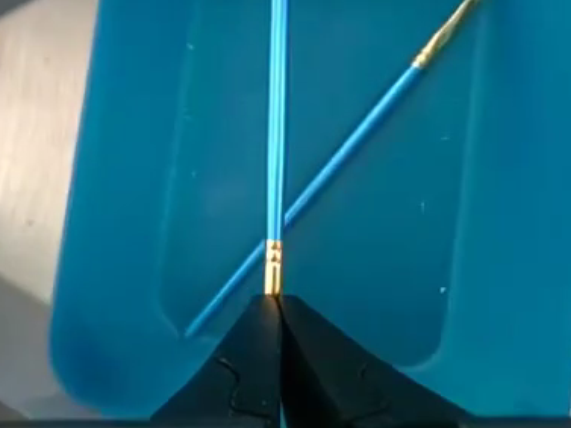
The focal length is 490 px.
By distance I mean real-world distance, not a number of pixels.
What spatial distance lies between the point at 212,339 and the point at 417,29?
14.0 centimetres

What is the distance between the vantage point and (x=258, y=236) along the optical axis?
18.9 cm

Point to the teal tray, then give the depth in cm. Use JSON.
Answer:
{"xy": [147, 176], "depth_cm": 17.4}

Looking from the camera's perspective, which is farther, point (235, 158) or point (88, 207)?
point (235, 158)

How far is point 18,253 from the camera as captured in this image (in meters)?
0.19

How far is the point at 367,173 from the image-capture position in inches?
7.43

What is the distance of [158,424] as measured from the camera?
1.36 inches

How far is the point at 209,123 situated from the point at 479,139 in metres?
0.10

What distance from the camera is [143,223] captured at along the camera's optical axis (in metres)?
0.17

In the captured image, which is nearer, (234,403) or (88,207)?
(234,403)

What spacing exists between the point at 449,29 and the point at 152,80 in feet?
0.36

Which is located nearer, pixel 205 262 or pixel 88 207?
pixel 88 207

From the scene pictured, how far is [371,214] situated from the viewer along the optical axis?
0.616 ft

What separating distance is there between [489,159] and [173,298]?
0.13 m

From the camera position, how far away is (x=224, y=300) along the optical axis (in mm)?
188

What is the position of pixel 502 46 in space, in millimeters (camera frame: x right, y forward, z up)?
(76, 184, 59)

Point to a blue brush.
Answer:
(276, 115)

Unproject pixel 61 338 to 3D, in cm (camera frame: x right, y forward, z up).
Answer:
(-6.0, 12.4, -3.3)

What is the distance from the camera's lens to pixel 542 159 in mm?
147
